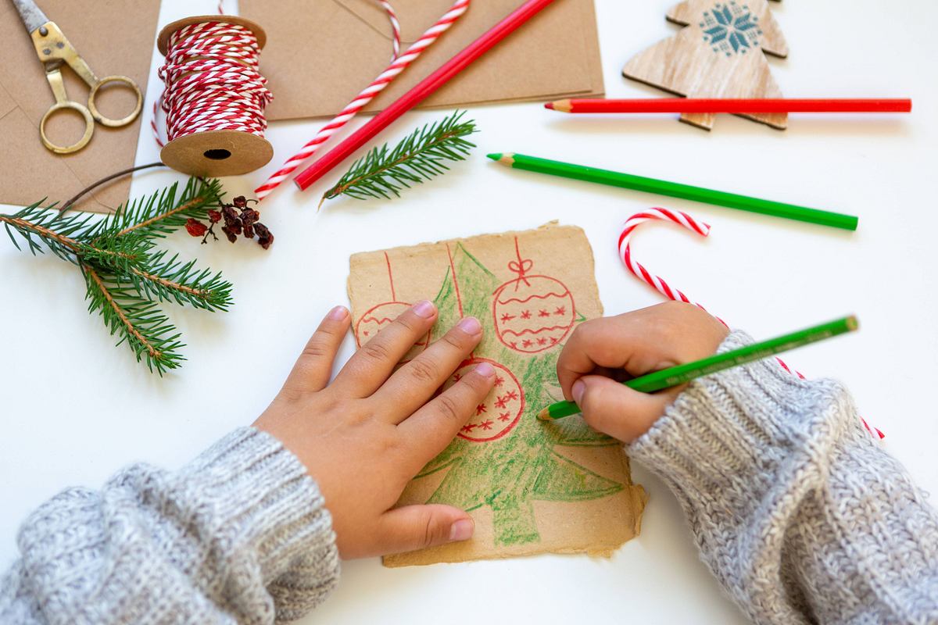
Prompt: Which is bigger, really: the knitted cuff at (735, 431) or the candy cane at (660, 281)?
[A] the knitted cuff
[B] the candy cane
Response: B

Prompt: 20 millimeters: is the candy cane at (660, 281) wider than that?
[A] Yes
[B] No
Response: A

Prompt: Which object lies further away from the lens, the knitted cuff at (735, 431) or the red colored pencil at (730, 106)?
[A] the red colored pencil
[B] the knitted cuff
Response: A

Prompt: Give me the width of the green colored pencil at (676, 191), please. I need it in millimeters.
Response: 7 millimeters

Prompt: What's the wooden spool of twine at (214, 95)'s width?
[A] 86 millimeters
[B] 49 millimeters
Response: B

